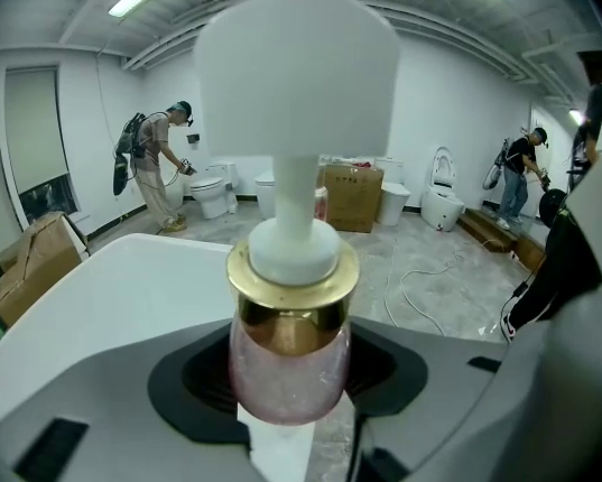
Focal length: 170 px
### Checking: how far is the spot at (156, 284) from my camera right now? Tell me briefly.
0.29 metres, roughly.

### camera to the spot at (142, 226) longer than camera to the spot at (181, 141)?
No.

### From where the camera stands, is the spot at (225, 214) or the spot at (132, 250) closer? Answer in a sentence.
The nearer one is the spot at (132, 250).

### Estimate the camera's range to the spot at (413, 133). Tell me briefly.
1.76 metres.

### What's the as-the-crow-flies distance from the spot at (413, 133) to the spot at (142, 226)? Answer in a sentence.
It comes to 3.74 metres.

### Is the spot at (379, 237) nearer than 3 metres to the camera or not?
Yes.

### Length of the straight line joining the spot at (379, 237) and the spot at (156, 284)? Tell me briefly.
Estimated: 1.75 metres.

